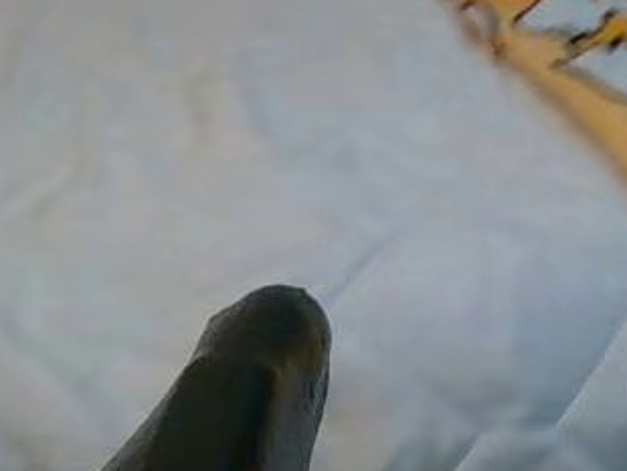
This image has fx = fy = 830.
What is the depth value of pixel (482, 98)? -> The distance between the lens and pixel (482, 98) is 548 mm.
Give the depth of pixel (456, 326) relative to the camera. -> Pixel (456, 326) sits 381 mm from the camera.
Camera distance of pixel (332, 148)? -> The z-distance from the camera to pixel (332, 148) is 511 mm.
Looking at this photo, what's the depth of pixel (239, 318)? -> Looking through the camera, pixel (239, 318) is about 97 mm away.
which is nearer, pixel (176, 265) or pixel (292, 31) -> Out of pixel (176, 265) and pixel (292, 31), closest to the camera is pixel (176, 265).
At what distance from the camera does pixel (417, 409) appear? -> From the viewpoint of this photo, pixel (417, 409) is 358 mm away.
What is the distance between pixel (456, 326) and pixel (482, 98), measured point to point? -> The real-world distance between pixel (456, 326) and pixel (482, 98) is approximately 221 mm.
